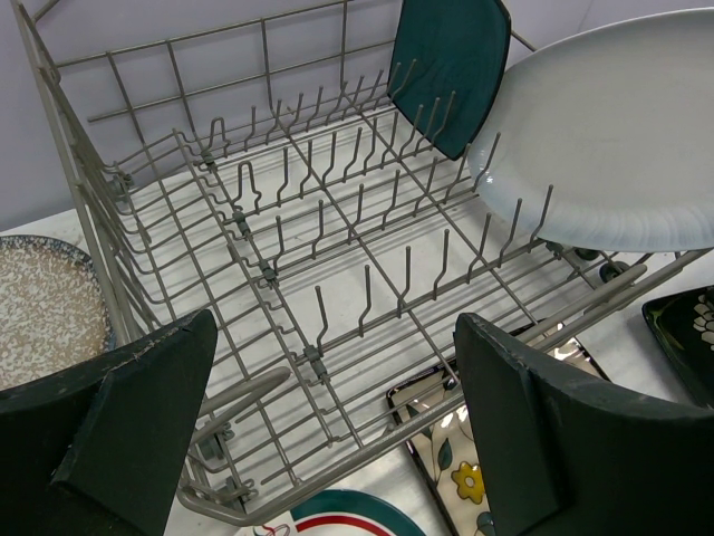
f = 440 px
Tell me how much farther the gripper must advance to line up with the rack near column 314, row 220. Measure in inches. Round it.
12 in
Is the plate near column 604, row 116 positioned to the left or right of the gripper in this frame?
right
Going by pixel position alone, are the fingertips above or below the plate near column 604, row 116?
below
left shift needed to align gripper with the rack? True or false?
true
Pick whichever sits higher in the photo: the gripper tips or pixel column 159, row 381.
the gripper tips
